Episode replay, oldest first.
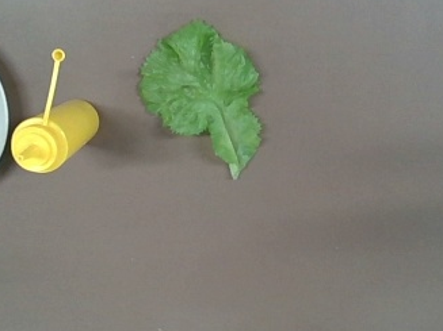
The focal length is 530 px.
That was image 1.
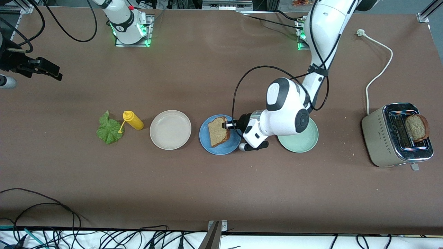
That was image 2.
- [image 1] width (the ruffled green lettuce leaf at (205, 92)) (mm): 144
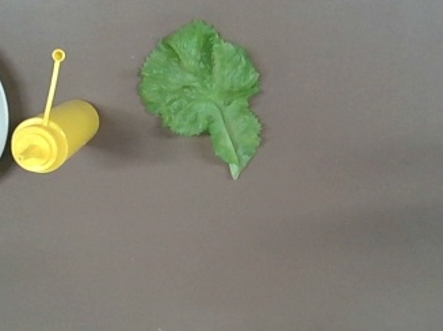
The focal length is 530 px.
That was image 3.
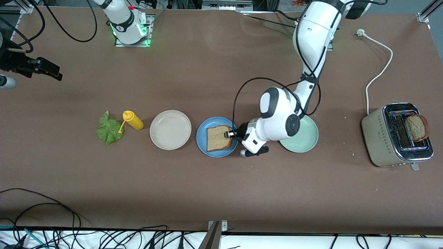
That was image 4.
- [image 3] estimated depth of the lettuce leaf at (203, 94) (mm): 554
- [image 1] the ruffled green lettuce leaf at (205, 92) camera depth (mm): 553
